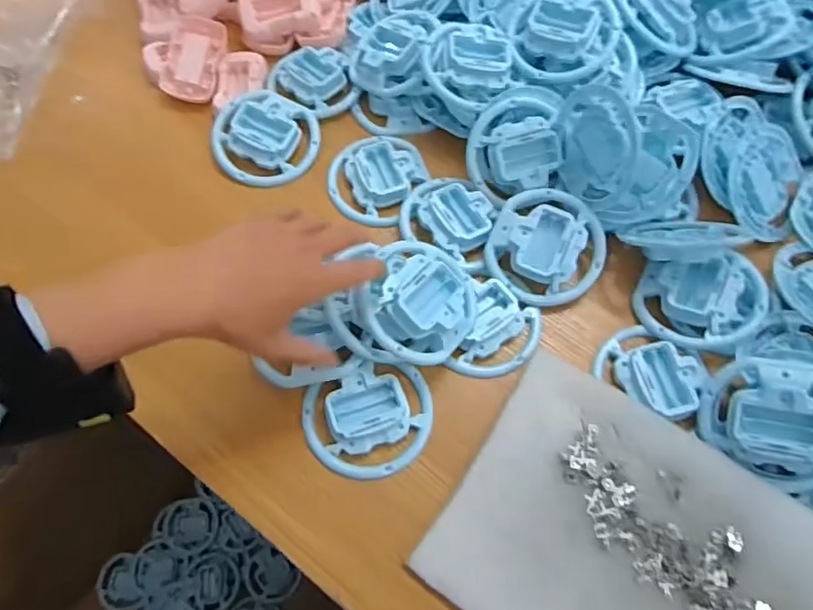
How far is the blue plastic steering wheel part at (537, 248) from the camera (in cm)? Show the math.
Edge pixels: (483, 248), (607, 248)
Physical size ≈ 11.0 cm
Apparent size = 607 - 483 = 124 px
Focal length ≈ 550 px
Depth = focal length · physical size / apparent size = 550 · 11.0 / 124 = 48.8 cm
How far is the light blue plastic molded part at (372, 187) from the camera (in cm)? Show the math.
Edge pixels: (327, 177), (430, 177)
Physical size ≈ 10.0 cm
Apparent size = 430 - 327 = 103 px
Depth = focal length · physical size / apparent size = 550 · 10.0 / 103 = 53.4 cm
